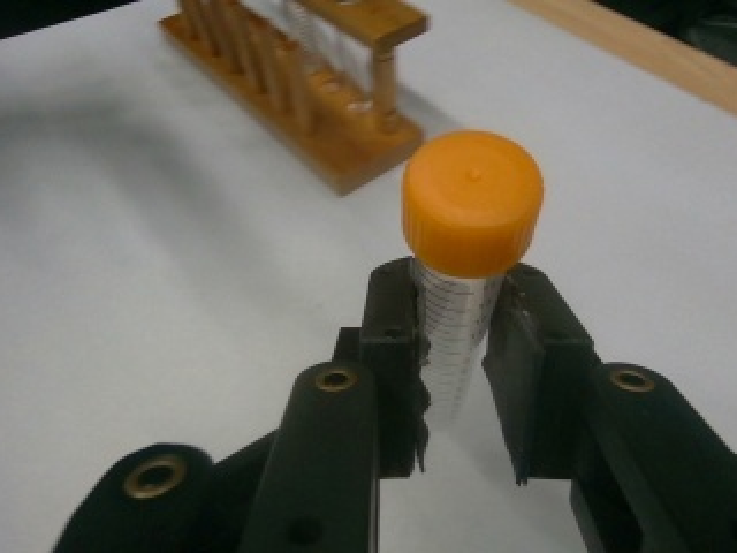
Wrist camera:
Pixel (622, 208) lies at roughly 11 in from the camera.
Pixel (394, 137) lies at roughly 12 in from the camera.
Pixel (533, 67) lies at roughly 14 in from the camera.
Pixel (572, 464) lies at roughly 3 in from the camera.
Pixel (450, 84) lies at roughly 14 in from the camera.
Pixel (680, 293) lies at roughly 10 in from the camera.
